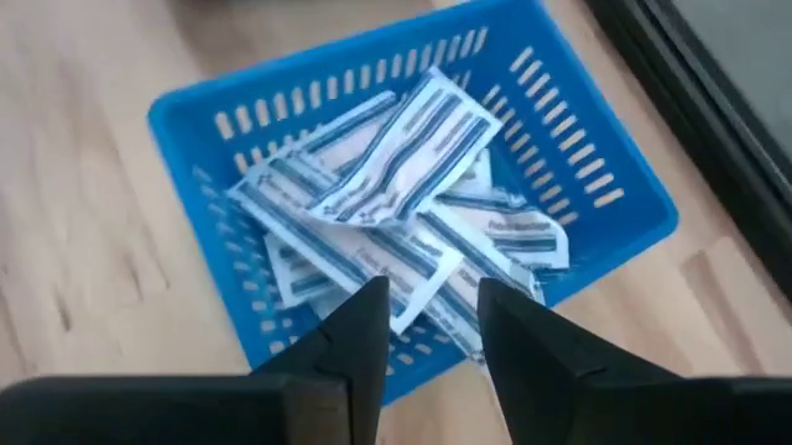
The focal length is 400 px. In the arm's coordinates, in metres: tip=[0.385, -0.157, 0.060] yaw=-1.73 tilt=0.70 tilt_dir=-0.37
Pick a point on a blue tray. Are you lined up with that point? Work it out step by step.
Blue tray: at (594, 186)
Where the gripper would land if lowered vertically: (392, 316)
Offset right in the picture ≈ 0.081 m
Offset up in the picture ≈ 0.052 m
Picture right, in the arm's axes = (cos(yaw), sin(yaw)) = (cos(-1.73), sin(-1.73)) = (-0.159, -0.987)
Picture up, in the arm's axes = (-sin(yaw), cos(yaw)) = (0.987, -0.159)
Move = offset right · picture right + offset up · picture up = 0.081 · (-0.159, -0.987) + 0.052 · (0.987, -0.159) = (0.038, -0.088) m
New position = tip + move = (0.385, -0.157) + (0.038, -0.088) = (0.423, -0.245) m
Length of the move = √(0.038² + (-0.088)²) = 0.096 m
Lined up (within 0.02 m)? 0.096 ≥ 0.02, so no
